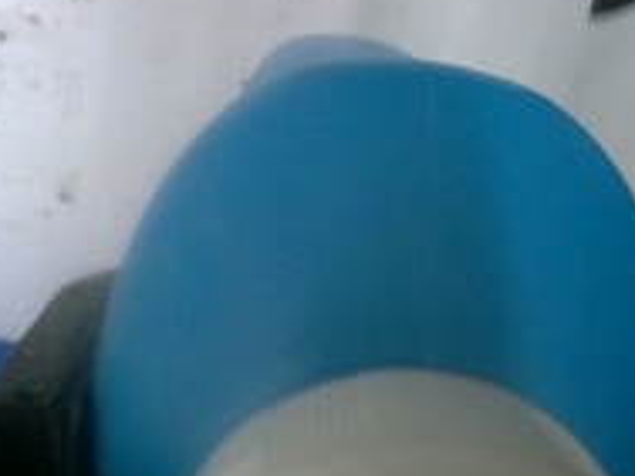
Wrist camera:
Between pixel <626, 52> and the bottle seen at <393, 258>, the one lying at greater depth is pixel <626, 52>.
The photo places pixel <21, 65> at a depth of 32.6 cm.
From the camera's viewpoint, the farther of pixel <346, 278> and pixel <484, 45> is pixel <484, 45>.
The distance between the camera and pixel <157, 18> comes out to 32.0 cm.
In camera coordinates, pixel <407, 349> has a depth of 7.1 cm.
